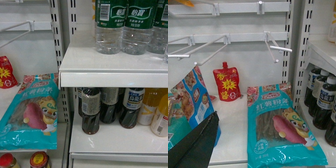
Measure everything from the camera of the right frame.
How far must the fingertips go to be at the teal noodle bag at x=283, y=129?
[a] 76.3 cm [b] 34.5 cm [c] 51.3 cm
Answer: b
